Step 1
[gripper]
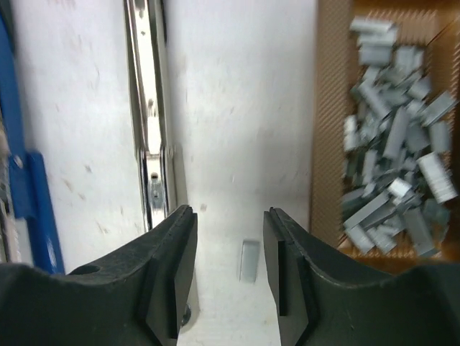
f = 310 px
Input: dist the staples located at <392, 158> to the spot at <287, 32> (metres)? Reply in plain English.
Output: Just about 0.120 m.
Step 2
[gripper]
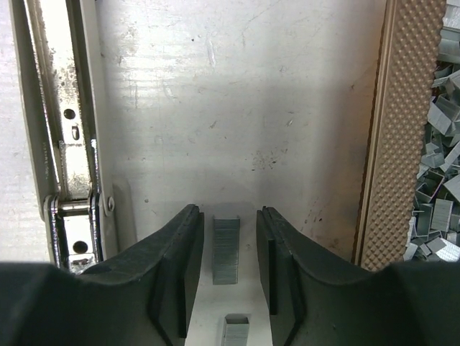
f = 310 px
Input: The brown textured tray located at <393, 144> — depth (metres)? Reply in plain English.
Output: 0.107 m.
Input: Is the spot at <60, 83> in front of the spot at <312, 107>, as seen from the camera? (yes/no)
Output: yes
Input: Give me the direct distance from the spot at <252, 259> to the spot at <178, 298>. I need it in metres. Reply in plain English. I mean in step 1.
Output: ~0.152 m
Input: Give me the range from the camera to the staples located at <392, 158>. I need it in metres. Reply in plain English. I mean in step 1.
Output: Close to 0.223 m.
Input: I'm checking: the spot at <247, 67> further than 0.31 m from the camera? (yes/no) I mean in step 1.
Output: no
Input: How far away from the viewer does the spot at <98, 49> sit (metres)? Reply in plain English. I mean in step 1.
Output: Somewhere near 0.233 m.
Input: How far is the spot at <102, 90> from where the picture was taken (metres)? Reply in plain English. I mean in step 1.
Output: It's 0.237 m away.
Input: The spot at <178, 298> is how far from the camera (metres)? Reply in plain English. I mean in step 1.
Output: The camera is 0.105 m from the spot at <178, 298>.
